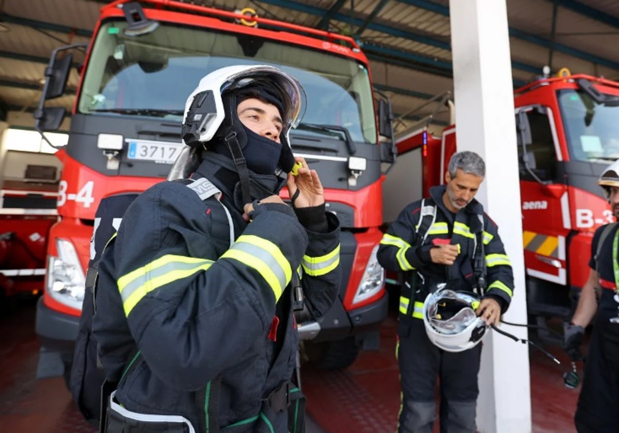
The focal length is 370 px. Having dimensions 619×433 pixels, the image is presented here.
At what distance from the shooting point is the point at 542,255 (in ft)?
11.2

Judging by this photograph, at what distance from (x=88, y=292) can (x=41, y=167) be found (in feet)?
18.1

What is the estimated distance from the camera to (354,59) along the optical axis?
3000 mm

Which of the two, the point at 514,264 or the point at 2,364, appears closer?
the point at 514,264

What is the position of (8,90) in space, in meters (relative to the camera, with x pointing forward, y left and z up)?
(11.12, 9.14, 3.81)

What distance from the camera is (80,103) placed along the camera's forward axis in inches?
91.0

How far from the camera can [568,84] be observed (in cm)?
351

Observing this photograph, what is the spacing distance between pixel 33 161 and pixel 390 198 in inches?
332

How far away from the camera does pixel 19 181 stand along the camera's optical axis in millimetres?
5277

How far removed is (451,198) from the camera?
6.70 feet

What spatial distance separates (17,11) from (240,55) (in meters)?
6.85

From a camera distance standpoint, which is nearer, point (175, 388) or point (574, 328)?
point (175, 388)

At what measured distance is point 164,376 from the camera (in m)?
0.72

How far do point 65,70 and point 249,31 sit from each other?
1269 mm

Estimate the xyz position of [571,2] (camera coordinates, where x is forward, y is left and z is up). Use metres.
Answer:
(6.55, -4.69, 3.82)

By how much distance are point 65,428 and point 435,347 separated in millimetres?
2386

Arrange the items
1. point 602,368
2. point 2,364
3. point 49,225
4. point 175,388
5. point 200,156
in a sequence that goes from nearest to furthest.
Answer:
point 175,388 < point 200,156 < point 602,368 < point 2,364 < point 49,225

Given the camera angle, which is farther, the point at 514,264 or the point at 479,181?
the point at 514,264

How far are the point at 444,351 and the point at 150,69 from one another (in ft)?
8.19

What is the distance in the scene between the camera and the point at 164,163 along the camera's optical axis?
2279mm

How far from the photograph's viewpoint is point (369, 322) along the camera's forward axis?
254 centimetres

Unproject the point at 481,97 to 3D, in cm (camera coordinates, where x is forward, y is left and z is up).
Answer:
(263, -123, 85)

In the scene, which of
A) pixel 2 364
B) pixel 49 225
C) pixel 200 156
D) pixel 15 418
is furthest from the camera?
pixel 49 225
